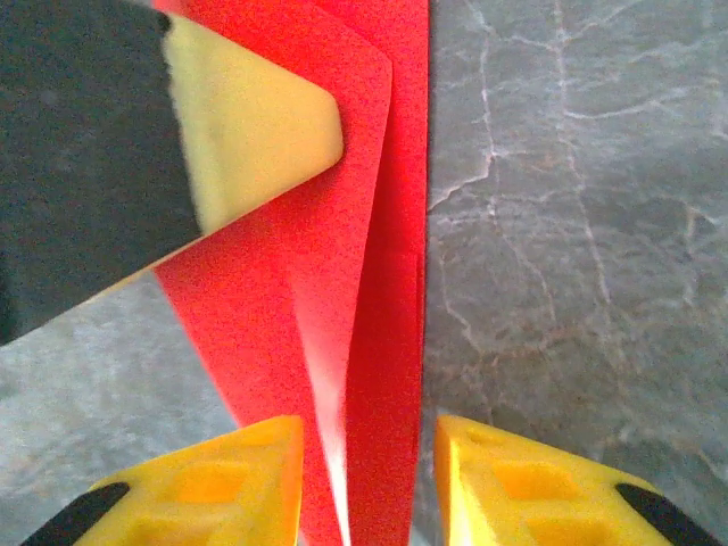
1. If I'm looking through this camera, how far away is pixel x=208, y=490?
Its depth is about 2.9 in.
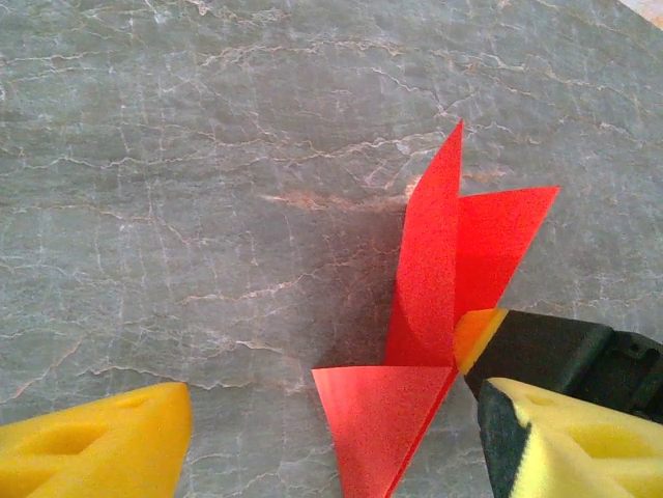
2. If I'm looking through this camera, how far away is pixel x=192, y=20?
Its depth is about 9.0 in.
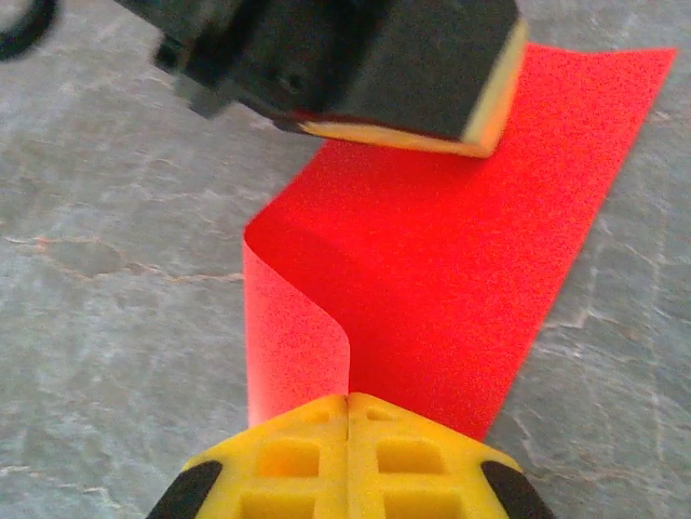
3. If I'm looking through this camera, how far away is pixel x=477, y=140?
Its depth is about 4.3 in.
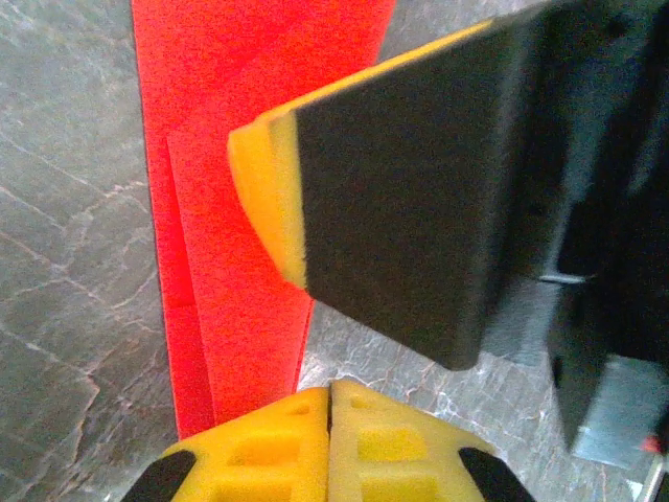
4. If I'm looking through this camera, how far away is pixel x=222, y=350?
Its depth is about 4.2 in.
